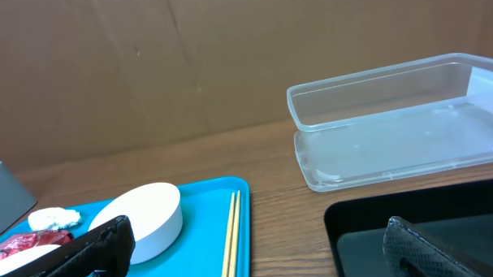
1. Operator question: is the black tray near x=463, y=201 to the gripper's left in this view? Reply YES or NO.
NO
2. Still short of the black tray after the jaws advance 9.9 cm straight ahead? Reply YES or NO.
YES
